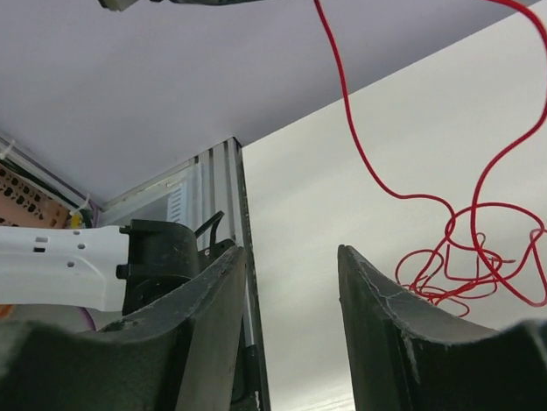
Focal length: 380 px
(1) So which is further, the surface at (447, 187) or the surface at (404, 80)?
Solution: the surface at (404, 80)
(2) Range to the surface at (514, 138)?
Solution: roughly 39.4 centimeters
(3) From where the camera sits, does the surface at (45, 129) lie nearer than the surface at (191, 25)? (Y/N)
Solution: N
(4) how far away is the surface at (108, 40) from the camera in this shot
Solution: roughly 51.6 centimeters
